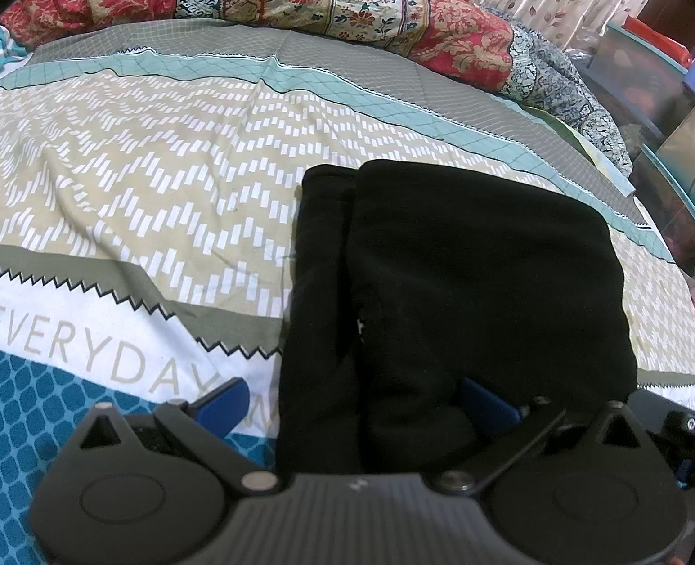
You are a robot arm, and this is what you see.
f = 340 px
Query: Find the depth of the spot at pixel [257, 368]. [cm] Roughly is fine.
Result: Roughly 14 centimeters from the viewpoint.
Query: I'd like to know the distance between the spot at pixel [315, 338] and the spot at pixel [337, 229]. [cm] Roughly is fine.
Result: Approximately 6 centimeters.
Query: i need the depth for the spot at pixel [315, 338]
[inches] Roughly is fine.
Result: That's 5 inches.
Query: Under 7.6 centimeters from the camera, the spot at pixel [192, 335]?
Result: no
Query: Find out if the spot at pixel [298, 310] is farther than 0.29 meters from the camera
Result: no
